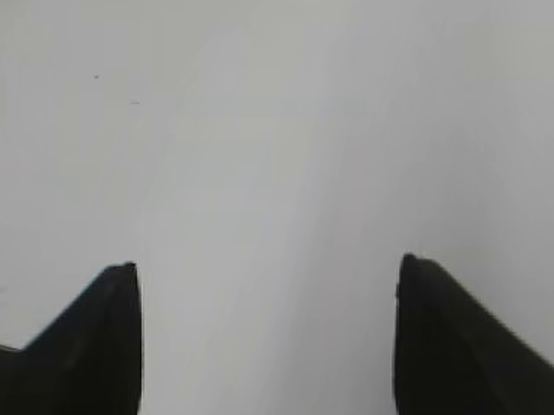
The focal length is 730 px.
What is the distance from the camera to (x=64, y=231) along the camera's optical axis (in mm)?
361

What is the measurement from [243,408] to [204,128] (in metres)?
0.142

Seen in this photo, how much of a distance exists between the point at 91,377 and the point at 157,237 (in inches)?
10.71

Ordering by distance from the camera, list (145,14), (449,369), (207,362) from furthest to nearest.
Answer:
(145,14) > (207,362) > (449,369)

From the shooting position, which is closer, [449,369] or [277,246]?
[449,369]

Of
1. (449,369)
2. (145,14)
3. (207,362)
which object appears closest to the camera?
(449,369)

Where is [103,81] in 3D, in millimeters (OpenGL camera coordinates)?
(-94, 69, -392)

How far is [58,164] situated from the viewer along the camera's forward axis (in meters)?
0.375

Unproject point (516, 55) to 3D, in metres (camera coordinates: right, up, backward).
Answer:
(0.130, 0.083, -0.396)

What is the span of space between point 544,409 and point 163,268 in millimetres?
288

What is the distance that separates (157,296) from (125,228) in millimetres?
39

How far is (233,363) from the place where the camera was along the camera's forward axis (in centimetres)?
33.8

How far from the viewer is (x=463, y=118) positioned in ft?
1.254

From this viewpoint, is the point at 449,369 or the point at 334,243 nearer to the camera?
the point at 449,369

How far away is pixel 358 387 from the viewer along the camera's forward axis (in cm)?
33.4

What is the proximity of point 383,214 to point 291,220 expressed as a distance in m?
0.046

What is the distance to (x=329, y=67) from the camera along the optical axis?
39.4 centimetres

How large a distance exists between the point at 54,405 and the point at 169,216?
0.941 feet

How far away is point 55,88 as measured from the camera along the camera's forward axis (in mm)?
391

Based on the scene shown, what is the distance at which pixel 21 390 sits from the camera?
0.269ft

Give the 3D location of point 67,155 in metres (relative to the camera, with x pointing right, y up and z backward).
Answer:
(-0.108, 0.027, -0.377)

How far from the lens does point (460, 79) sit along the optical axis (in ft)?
1.282

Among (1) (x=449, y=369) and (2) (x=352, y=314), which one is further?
(2) (x=352, y=314)
